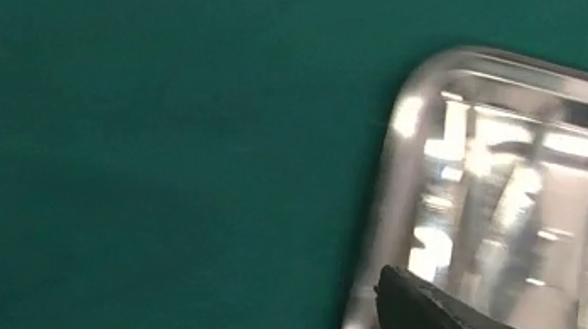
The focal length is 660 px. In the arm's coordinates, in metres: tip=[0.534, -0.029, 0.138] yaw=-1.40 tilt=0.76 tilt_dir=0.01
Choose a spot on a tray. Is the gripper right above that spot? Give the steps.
Tray: at (389, 181)
Spot straight below the gripper: (151, 203)
Gap right in the picture ≈ 0.101 m
Gap up in the picture ≈ 0.008 m
Picture right, in the arm's axes = (cos(yaw), sin(yaw)) = (cos(-1.40), sin(-1.40)) = (0.170, -0.985)
Picture up, in the arm's axes = (-sin(yaw), cos(yaw)) = (0.985, 0.170)
Move = gap right × picture right + gap up × picture up = 0.101 × (0.170, -0.985) + 0.008 × (0.985, 0.170) = (0.025, -0.098) m
Goal = tip + move = (0.534, -0.029) + (0.025, -0.098) = (0.559, -0.127) m
Distance to move = √(0.025² + (-0.098)²) = 0.101 m
Lined up (within 0.02 m)? 0.101 ≥ 0.02, so no
